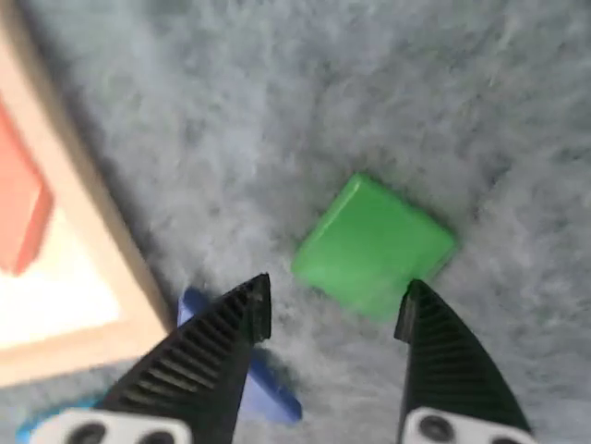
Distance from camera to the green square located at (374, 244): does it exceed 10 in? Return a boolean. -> False
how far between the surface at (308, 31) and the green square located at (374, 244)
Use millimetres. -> 60 mm.
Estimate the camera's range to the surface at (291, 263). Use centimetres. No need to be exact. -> 13 cm.
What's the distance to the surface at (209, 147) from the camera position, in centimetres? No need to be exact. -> 12 cm.
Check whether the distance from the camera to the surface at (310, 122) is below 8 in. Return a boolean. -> True
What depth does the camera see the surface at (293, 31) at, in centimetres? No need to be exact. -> 10 cm.
